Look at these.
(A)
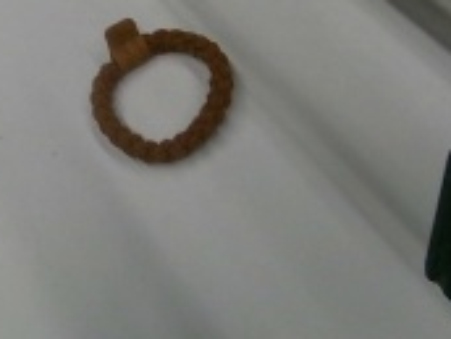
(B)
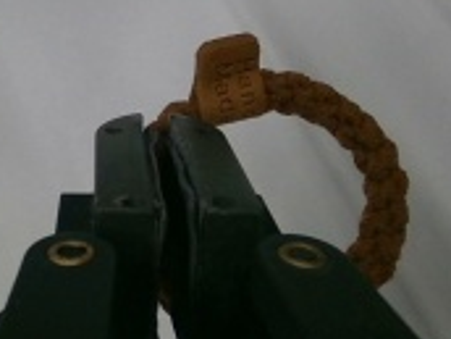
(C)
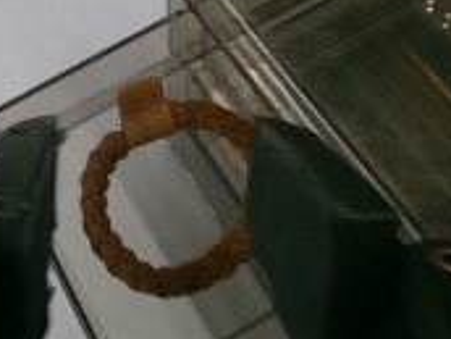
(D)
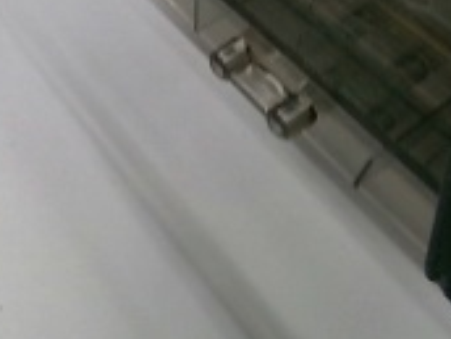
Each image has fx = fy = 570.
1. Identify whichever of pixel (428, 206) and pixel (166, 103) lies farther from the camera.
Pixel (166, 103).
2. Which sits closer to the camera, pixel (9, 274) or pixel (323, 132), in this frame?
Pixel (323, 132).
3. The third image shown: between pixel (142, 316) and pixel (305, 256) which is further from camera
Pixel (142, 316).
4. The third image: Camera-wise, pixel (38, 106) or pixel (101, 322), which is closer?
Pixel (38, 106).
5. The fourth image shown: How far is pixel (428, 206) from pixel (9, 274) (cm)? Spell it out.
Sixteen centimetres.
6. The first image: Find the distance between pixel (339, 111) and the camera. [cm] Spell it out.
Twenty-one centimetres.
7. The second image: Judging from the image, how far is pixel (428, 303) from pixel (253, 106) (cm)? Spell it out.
Eleven centimetres.
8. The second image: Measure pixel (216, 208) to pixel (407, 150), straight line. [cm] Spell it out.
Thirteen centimetres.
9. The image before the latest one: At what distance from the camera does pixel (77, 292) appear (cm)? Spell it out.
Twenty-two centimetres.
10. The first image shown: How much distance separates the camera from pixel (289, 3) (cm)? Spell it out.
Twenty-three centimetres.
